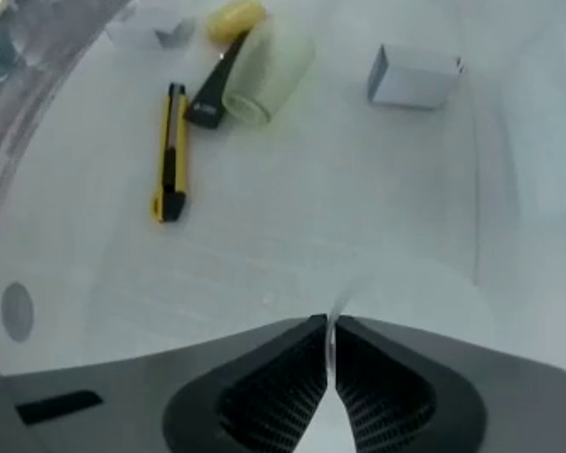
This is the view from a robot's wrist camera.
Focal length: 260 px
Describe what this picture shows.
Seen from above a dark gripper, a whitish surface holds a yellow and black utility knife, a pale translucent cup-like object lying by a black item and a yellow item, and a small white box.

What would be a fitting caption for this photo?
A robot gripper hovers over a pale surface scattered with small objects.

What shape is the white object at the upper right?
It is box-shaped, with flat rectangular faces.

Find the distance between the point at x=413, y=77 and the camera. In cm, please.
23.9 cm

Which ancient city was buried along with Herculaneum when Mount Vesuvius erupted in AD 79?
Pompeii was buried in that eruption.

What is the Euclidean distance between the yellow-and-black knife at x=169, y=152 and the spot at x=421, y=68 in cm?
28.9 cm

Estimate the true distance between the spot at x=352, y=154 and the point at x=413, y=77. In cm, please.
11.6 cm

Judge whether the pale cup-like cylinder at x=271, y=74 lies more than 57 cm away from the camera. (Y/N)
N

